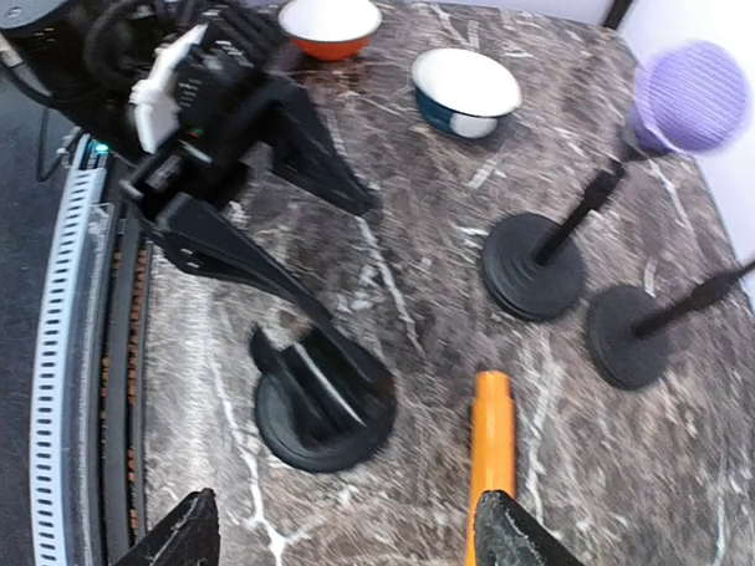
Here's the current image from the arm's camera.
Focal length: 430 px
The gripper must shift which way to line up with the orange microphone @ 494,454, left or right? Right
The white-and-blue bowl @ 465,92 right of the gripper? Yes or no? Yes
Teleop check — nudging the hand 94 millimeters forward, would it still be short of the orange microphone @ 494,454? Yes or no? Yes
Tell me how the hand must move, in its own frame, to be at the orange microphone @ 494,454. Right by 11.4 centimeters / down by 15.0 centimeters / forward by 15.8 centimeters
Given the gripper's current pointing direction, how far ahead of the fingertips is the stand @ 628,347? 22.8 centimeters
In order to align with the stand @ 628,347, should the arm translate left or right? Right
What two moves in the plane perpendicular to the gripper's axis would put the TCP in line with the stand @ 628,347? Right by 26.8 centimeters / down by 10.2 centimeters
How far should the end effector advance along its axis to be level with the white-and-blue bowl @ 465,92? 41.4 centimeters
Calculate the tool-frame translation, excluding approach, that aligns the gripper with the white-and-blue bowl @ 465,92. Right by 13.1 centimeters / up by 11.2 centimeters
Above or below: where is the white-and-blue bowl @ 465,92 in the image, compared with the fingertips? Above
